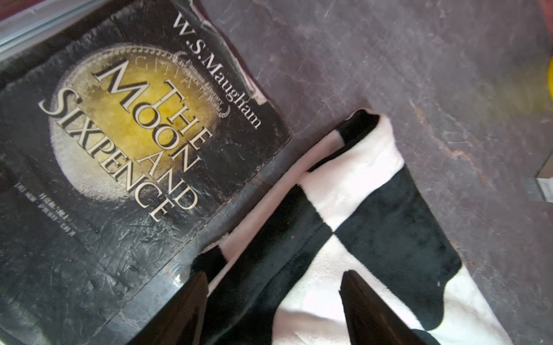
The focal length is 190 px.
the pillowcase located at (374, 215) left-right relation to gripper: Right.
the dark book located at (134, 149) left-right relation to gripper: Left.
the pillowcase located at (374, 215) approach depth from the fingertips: 0.100 m.
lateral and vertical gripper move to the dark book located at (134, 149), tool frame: 0.097 m left; 0.040 m up.
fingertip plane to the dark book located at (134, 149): 0.064 m.
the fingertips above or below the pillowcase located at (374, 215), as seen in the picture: Below.
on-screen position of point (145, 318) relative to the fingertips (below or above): Below.
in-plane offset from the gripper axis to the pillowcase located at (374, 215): 0.105 m right; 0.043 m down.
